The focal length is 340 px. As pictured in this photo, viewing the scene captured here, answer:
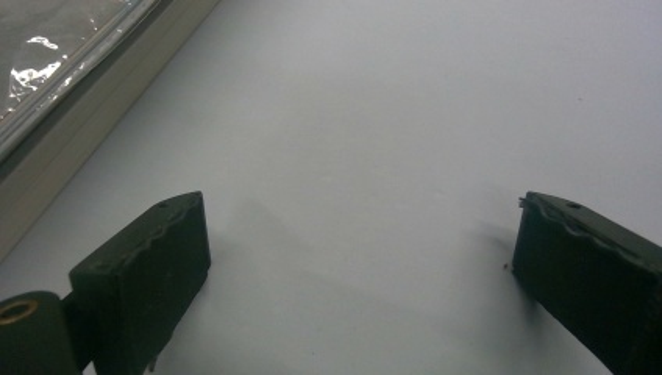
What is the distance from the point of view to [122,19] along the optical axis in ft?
0.370

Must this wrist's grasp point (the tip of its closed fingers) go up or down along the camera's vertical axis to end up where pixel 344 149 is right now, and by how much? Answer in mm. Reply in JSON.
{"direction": "up", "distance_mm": 19}

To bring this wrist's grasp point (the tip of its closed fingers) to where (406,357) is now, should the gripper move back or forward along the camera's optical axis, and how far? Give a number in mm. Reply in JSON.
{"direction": "back", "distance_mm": 25}

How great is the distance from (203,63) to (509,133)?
119mm

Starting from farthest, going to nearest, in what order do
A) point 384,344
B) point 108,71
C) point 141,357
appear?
point 108,71, point 384,344, point 141,357

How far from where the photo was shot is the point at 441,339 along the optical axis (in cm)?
8.9

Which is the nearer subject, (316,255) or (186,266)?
(186,266)

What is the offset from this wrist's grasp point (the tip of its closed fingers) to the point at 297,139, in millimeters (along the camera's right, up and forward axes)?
(-20, 23, 6)

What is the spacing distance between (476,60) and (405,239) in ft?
0.273

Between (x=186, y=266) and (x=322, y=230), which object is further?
(x=322, y=230)

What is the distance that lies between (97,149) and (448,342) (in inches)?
4.97

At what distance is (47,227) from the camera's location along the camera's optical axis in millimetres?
103

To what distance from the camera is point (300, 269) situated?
0.098 meters

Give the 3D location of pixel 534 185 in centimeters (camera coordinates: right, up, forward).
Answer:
(6.7, 0.1, 11.0)

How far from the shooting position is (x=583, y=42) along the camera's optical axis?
0.139 meters

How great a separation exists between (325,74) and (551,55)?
0.302ft

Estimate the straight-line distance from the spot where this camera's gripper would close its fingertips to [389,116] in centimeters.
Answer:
3.6

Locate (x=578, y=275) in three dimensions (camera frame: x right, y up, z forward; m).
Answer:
(0.050, -0.018, 0.067)

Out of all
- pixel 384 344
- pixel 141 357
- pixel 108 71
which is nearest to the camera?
pixel 141 357

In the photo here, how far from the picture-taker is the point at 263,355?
0.287 ft

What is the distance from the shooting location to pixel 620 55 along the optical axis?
13.6 cm

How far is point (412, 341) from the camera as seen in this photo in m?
0.089

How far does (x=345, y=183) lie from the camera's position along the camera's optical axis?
0.362 ft

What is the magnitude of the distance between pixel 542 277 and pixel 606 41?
122mm

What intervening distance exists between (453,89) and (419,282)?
2.95 inches

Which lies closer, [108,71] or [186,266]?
[186,266]

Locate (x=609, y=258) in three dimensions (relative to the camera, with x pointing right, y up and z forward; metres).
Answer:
(0.051, -0.013, 0.061)
